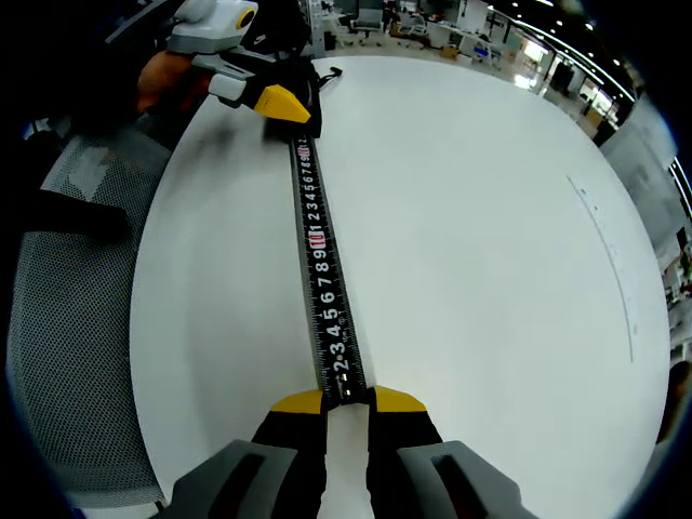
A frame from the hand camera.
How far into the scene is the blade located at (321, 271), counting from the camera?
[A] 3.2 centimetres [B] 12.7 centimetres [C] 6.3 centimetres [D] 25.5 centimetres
[B] 12.7 centimetres
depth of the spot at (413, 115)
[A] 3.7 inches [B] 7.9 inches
[B] 7.9 inches
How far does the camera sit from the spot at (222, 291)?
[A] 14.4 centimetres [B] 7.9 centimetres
[A] 14.4 centimetres
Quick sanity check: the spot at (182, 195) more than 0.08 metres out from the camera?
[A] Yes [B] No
[A] Yes
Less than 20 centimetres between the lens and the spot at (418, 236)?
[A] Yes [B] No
[A] Yes
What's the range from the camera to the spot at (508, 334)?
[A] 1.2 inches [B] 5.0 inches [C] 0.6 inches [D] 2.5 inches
[B] 5.0 inches
